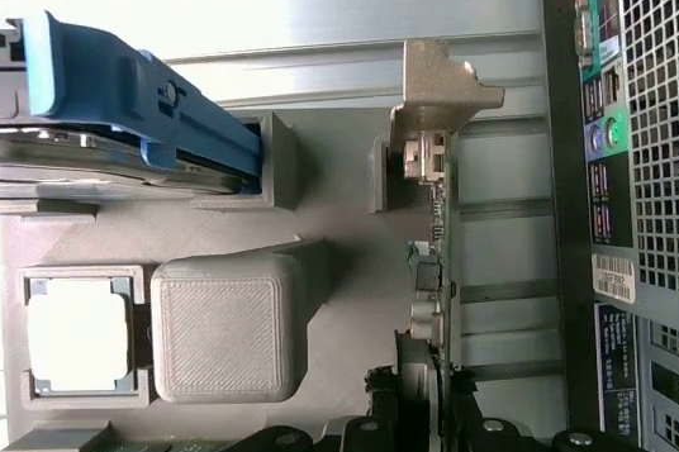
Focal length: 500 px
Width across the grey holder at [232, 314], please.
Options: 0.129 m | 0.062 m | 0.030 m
0.030 m

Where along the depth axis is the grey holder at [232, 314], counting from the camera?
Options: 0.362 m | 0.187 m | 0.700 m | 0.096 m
0.096 m

